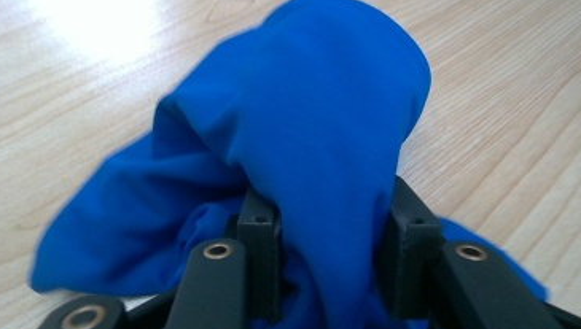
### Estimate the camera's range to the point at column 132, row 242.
Looks like 0.099 m.

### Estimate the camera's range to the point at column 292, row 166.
Looks like 0.077 m.

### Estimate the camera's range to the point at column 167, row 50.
Looks like 0.173 m.

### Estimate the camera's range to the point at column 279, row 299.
Looks like 0.076 m.

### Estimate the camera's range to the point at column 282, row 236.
Looks like 0.076 m.

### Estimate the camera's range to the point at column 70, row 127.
Looks like 0.148 m.

